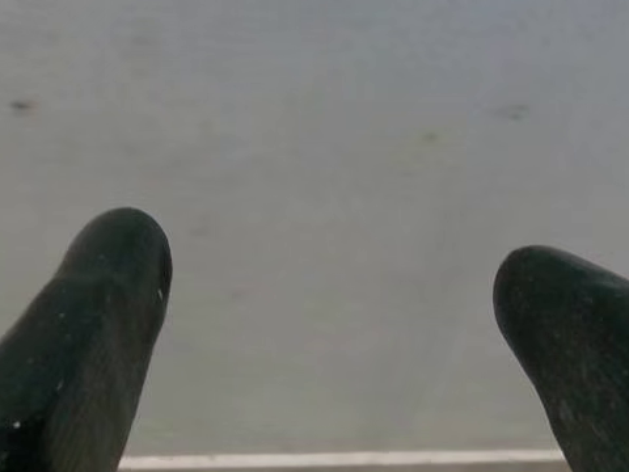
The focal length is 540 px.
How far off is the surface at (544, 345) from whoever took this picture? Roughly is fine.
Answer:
About 3 inches
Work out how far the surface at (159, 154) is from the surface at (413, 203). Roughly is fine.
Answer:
About 9 inches
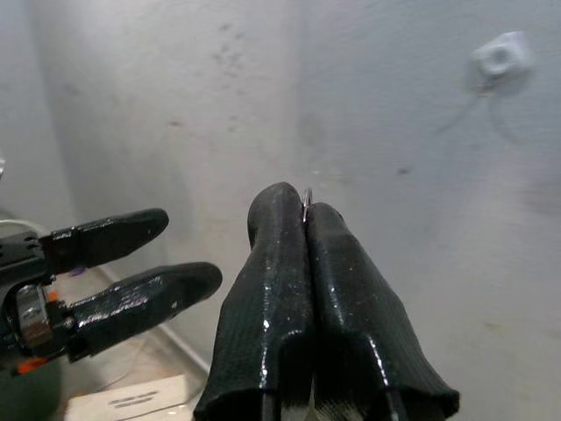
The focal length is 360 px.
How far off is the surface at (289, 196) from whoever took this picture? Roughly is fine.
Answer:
About 4 inches
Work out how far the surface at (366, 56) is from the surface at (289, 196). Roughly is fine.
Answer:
About 18 inches
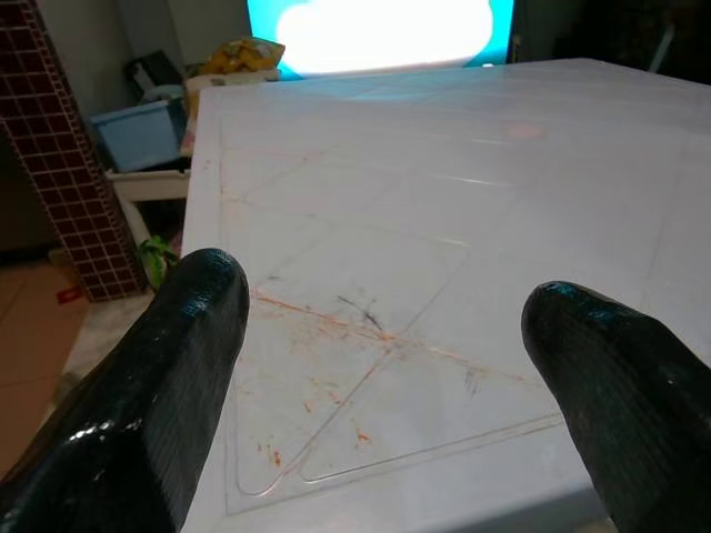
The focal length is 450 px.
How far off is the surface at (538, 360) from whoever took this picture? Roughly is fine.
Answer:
About 4 inches
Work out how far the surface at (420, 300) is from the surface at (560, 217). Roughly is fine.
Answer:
About 6 inches
